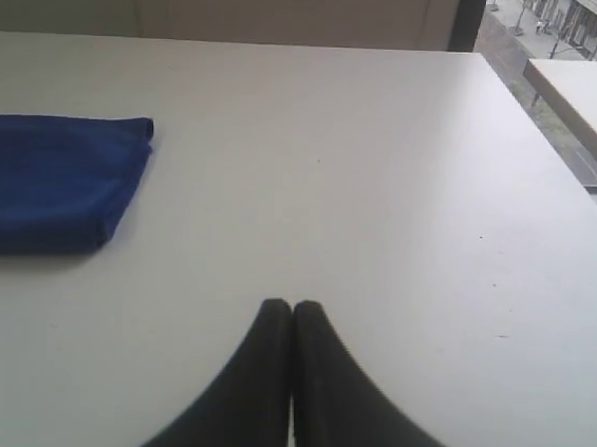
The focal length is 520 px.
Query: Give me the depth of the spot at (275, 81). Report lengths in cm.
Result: 61.1 cm
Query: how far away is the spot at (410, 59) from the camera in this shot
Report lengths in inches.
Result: 27.0 in
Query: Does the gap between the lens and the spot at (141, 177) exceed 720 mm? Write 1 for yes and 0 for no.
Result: 0
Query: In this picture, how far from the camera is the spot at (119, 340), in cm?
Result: 31.1 cm
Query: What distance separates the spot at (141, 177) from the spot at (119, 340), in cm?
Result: 17.3 cm
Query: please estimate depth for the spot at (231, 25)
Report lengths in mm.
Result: 865 mm
